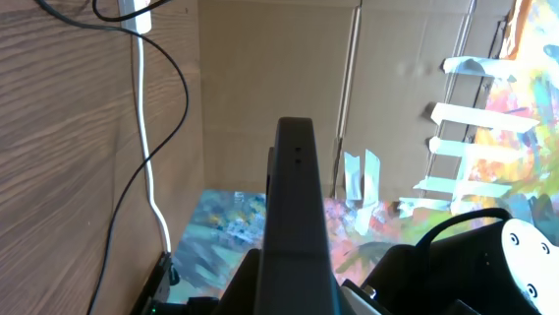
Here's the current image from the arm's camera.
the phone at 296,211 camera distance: 8.2 centimetres.
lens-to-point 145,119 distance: 56.9 centimetres.
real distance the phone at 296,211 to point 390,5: 95.0 centimetres.
